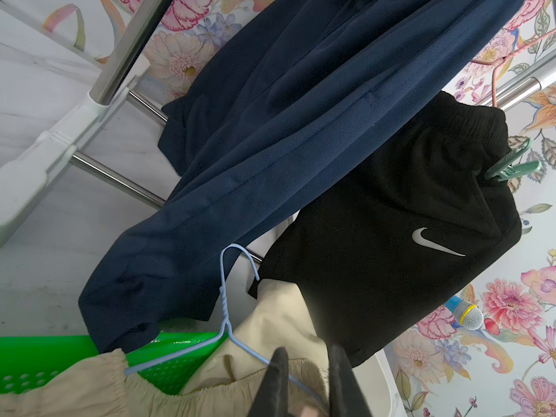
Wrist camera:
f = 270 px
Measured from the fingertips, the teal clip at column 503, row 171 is 32.8 centimeters away.
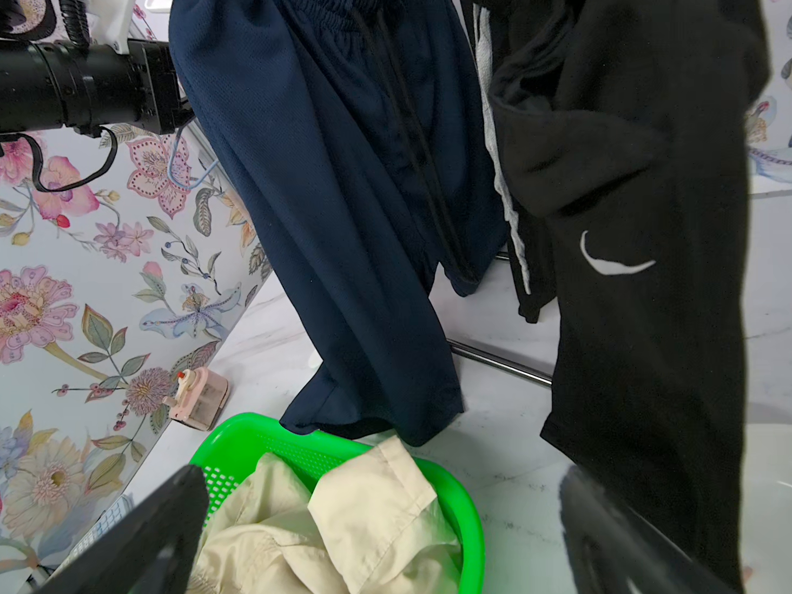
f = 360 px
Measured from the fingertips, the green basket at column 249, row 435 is 44.2 centimeters away.
